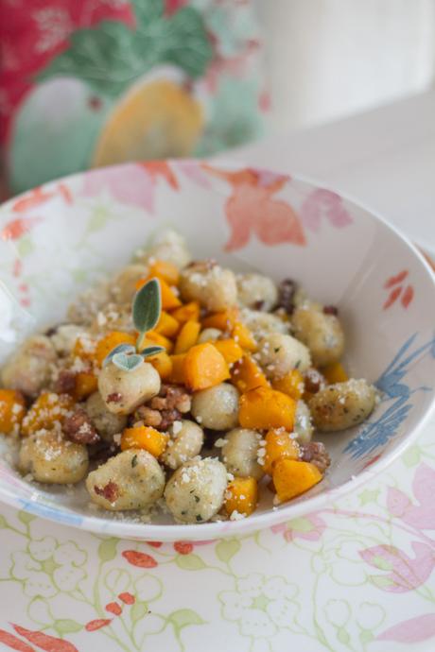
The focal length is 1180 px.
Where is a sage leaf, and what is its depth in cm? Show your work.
Pixel: (147, 306)
Edge pixels: (142, 332), (152, 279)
Size in pixels = sqrt((152 - 142)^2 + (332 - 279)^2) = 54 px
Physical size ≈ 2.5 cm
Depth = focal length * physical size / size in pixels = 1180 * 2.5 / 54 = 54.6 cm
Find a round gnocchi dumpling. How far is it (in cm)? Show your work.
Pixel: (127, 481)
Edge pixels: (88, 490), (163, 471)
Size in pixels = sqrt((163 - 88)^2 + (490 - 471)^2) = 77 px
Physical size ≈ 3.4 cm
Depth = focal length * physical size / size in pixels = 1180 * 3.4 / 77 = 52.1 cm
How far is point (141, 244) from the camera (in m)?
0.675
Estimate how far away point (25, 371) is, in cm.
58.5
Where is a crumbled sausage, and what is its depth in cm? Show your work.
Pixel: (164, 407)
Edge pixels: (134, 421), (189, 394)
Size in pixels = sqrt((189 - 134)^2 + (421 - 394)^2) = 61 px
Physical size ≈ 2.8 cm
Depth = focal length * physical size / size in pixels = 1180 * 2.8 / 61 = 54.2 cm
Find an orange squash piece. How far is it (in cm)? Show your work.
Pixel: (267, 409)
Edge pixels: (239, 407), (295, 412)
Size in pixels = sqrt((295 - 239)^2 + (412 - 407)^2) = 56 px
Physical size ≈ 2.6 cm
Depth = focal length * physical size / size in pixels = 1180 * 2.6 / 56 = 54.8 cm
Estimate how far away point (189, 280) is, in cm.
61.7
